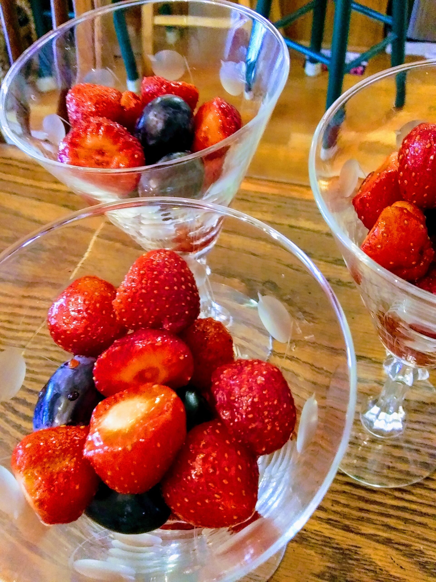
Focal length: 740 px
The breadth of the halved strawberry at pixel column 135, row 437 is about 2.4 cm.
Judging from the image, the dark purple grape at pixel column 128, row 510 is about 2.2 cm long.
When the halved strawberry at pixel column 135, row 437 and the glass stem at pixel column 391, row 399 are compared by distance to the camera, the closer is the halved strawberry.
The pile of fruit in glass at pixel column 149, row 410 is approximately 7.4 cm in width.
